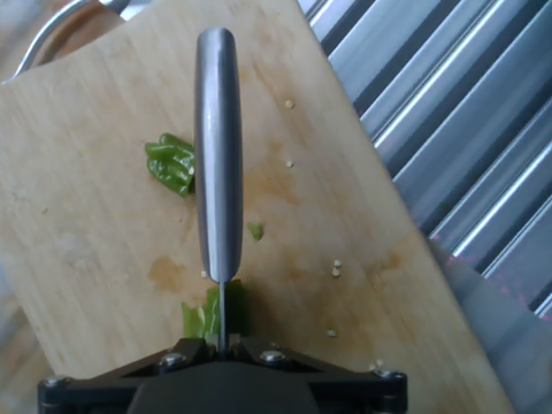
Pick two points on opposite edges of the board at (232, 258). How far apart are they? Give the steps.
Actual span: about 23.3 cm
Edges: (48, 356), (387, 177)
Span in the image = sqrt((387 - 48)^2 + (356 - 177)^2) = 383 px
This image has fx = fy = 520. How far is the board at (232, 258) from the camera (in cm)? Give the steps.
Distance = focal length * actual span / span in the image = 520 * 23.3 / 383 = 31.6 cm
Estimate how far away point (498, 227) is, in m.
0.32
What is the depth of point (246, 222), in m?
0.31
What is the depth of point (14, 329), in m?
0.34
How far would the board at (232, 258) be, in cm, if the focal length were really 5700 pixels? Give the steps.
Distance = focal length * actual span / span in the image = 5700 * 23.3 / 383 = 346.8 cm
